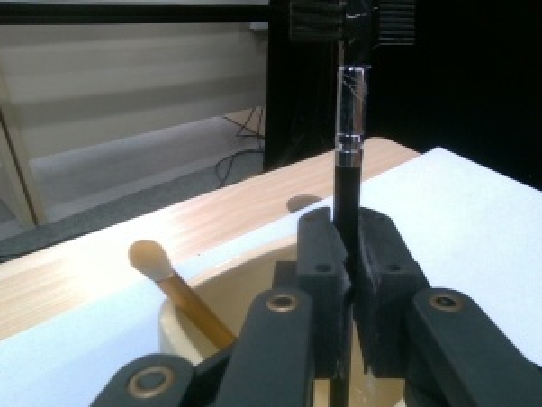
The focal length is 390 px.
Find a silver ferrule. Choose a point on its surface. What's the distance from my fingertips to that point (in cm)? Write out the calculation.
Where the fingertips would meet: pixel (338, 242), depth ≈ 11.4 cm
Silver ferrule: pixel (353, 74), depth ≈ 8.8 cm
Ahead = object depth − fingertip depth = 8.8 − 11.4 = -2.6 cm
Right of the fingertips ≈ 0.1 cm
Down from the fingertips ≈ -3.9 cm
Distance = √(ahead² + right² + down²) = √((-2.6)² + 0.1² + (-3.9)²) = 4.7 cm
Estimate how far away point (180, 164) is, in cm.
169.6
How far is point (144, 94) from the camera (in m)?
1.347
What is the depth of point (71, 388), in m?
0.210
